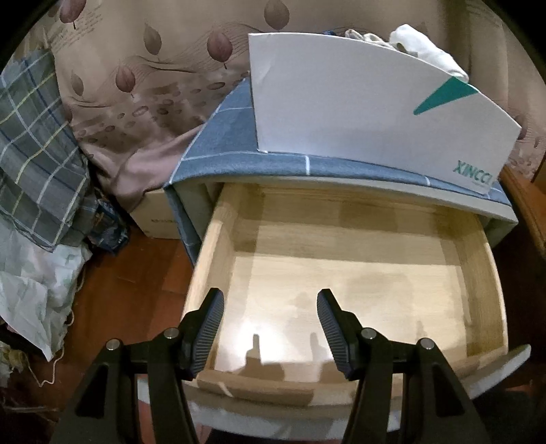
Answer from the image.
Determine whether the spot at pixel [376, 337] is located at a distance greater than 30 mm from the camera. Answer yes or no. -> yes
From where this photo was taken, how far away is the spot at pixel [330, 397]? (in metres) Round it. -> 0.13 m
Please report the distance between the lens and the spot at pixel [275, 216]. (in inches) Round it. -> 13 in
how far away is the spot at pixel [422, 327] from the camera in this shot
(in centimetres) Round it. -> 21 cm
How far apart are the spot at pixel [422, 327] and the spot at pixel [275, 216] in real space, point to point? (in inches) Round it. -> 11 in
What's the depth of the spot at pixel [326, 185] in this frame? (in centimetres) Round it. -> 18 cm
